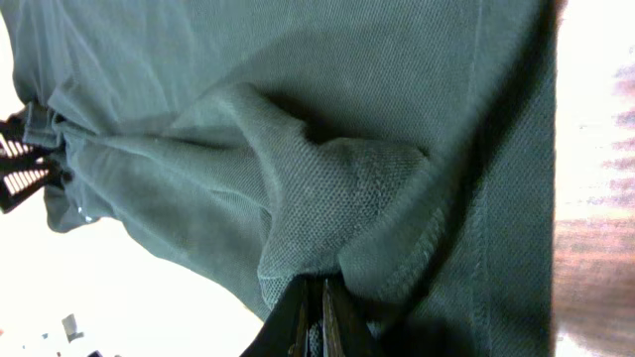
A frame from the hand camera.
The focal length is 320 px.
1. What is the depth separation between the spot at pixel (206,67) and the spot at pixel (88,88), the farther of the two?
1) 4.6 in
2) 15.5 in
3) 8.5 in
1) 4.6 in
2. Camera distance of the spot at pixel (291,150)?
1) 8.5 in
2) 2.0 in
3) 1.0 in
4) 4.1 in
4) 4.1 in
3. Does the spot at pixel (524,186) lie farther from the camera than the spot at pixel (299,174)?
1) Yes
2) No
2) No
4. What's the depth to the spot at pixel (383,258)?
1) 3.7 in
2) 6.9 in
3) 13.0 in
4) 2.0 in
1) 3.7 in
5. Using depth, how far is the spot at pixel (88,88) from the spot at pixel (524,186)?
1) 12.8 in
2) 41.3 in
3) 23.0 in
1) 12.8 in
